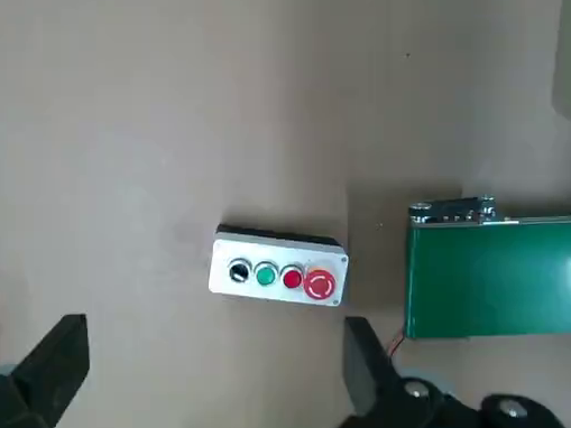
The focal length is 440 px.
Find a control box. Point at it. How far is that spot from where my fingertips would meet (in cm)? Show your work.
Where the fingertips would meet: pixel (218, 323), depth ≈ 15.6 cm
Control box: pixel (260, 264), depth ≈ 54.0 cm
Forward = object depth − fingertip depth = 54.0 − 15.6 = 38.4 cm
Right of the fingertips ≈ 3.2 cm
Down from the fingertips ≈ 5.2 cm
Straight-line distance = √(forward² + right² + down²) = √(38.4² + 3.2² + 5.2²) = 38.9 cm
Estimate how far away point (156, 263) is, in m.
0.614
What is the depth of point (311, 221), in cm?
60.5
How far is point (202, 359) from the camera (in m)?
0.641
